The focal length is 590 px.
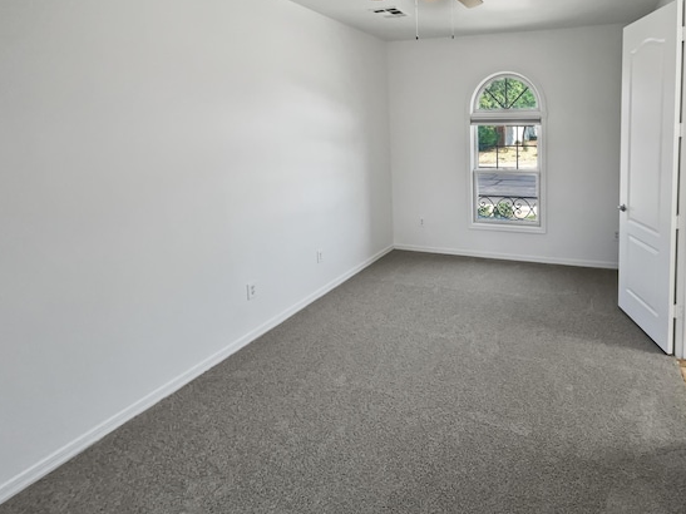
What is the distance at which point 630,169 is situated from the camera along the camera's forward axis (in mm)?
4368

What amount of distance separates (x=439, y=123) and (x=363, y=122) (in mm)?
1000

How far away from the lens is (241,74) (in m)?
3.98

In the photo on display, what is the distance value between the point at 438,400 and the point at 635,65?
2.79m

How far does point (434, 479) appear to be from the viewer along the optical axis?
99.7 inches

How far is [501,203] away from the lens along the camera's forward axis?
6.69m

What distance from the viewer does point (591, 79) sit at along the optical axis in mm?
5880

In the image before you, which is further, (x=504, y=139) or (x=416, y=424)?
(x=504, y=139)

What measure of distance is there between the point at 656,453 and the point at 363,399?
1.43 meters

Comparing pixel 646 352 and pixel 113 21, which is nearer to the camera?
pixel 113 21

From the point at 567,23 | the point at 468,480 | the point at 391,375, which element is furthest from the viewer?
the point at 567,23

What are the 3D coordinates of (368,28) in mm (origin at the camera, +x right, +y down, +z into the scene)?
(239, -2204, 5719)

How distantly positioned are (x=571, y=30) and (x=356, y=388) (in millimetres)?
4402

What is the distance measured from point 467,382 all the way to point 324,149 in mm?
2614

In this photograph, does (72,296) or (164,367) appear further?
(164,367)

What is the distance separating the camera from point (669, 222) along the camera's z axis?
3.73 metres

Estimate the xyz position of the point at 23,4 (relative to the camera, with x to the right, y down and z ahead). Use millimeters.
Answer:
(-1357, -1072, 2472)

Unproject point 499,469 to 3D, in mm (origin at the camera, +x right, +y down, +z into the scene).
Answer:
(684, 930, 2594)

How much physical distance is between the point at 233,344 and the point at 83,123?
1826 mm

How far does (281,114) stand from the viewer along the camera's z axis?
451 centimetres

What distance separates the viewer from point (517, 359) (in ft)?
12.5

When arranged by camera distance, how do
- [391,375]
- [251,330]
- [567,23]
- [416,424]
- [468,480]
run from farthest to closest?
1. [567,23]
2. [251,330]
3. [391,375]
4. [416,424]
5. [468,480]

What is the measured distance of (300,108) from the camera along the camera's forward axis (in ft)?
15.7
